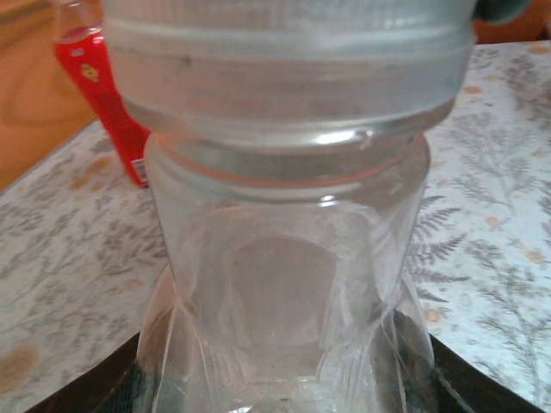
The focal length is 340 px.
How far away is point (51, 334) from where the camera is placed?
0.283 metres

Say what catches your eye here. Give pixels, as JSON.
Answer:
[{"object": "slim clear bottle", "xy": [288, 284]}]

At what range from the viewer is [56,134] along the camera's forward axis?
59.3 centimetres

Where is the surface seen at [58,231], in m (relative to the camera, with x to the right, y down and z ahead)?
(-0.254, 0.029, 0.387)

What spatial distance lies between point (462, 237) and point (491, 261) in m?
0.028

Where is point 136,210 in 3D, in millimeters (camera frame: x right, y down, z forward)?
(-161, 5, 385)

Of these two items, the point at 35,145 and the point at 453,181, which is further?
the point at 35,145

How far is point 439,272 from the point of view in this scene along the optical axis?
25.2 centimetres

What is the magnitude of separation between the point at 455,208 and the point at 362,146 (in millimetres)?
105

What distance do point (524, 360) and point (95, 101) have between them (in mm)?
410

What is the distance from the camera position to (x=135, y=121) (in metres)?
0.351

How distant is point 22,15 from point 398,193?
0.628 metres

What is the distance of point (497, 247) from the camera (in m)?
0.257

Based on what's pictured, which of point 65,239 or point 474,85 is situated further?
point 474,85

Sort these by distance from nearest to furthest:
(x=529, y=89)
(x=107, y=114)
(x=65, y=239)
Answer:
1. (x=107, y=114)
2. (x=65, y=239)
3. (x=529, y=89)

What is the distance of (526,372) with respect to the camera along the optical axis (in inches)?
7.67

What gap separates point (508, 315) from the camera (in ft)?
0.720

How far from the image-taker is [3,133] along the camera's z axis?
1.697 feet
